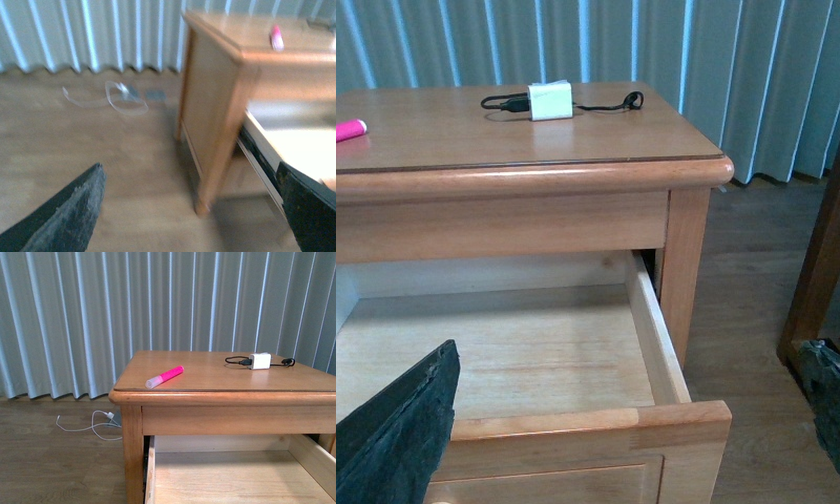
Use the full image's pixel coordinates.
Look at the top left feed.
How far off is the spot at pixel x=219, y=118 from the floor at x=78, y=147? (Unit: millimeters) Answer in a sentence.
I get 653 mm.

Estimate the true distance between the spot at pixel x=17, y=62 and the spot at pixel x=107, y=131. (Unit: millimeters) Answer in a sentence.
It's about 918 mm.

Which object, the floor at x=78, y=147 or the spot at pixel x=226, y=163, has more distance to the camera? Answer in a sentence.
That would be the floor at x=78, y=147.

